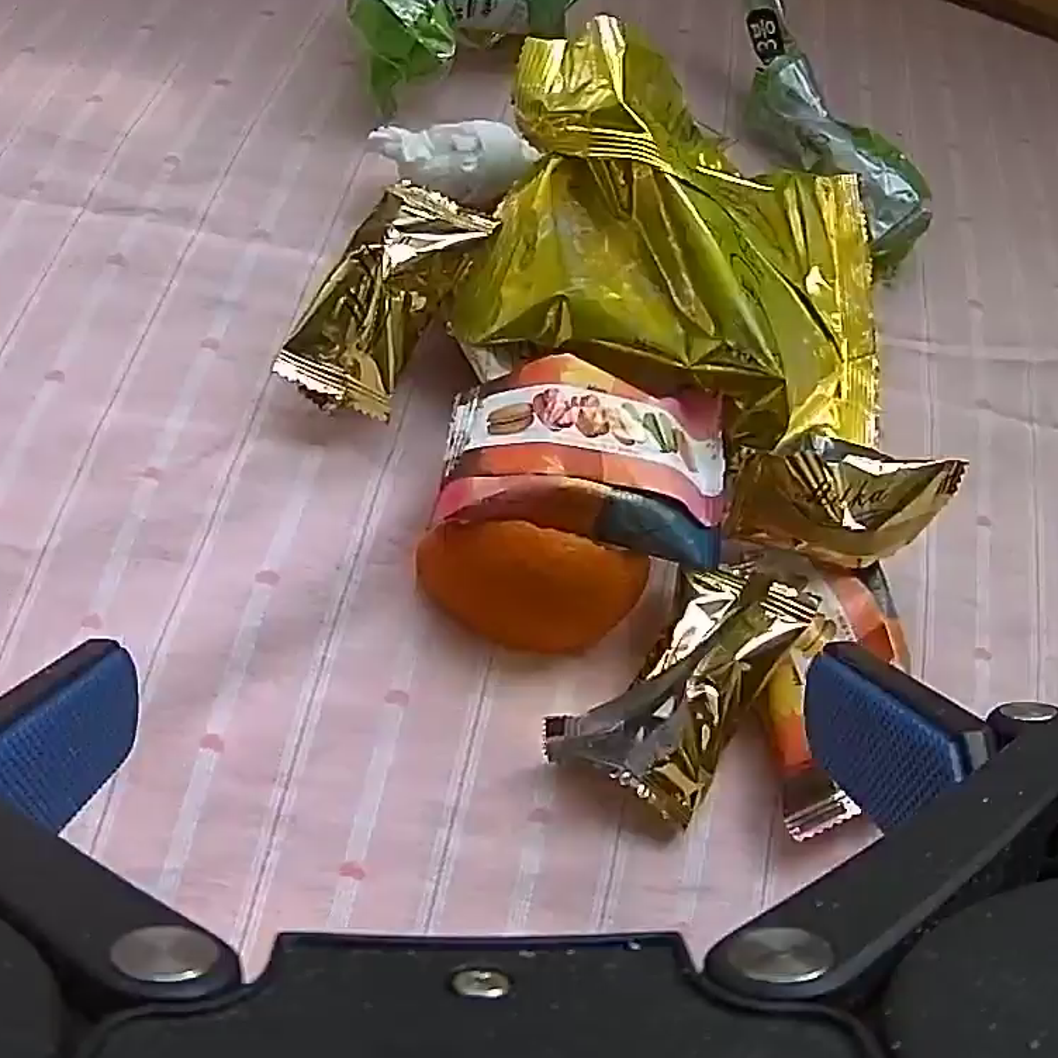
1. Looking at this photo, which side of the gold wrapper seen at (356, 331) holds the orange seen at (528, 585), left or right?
Right
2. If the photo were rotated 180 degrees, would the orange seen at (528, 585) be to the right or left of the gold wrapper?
Left
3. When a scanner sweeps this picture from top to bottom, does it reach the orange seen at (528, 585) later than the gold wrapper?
Yes
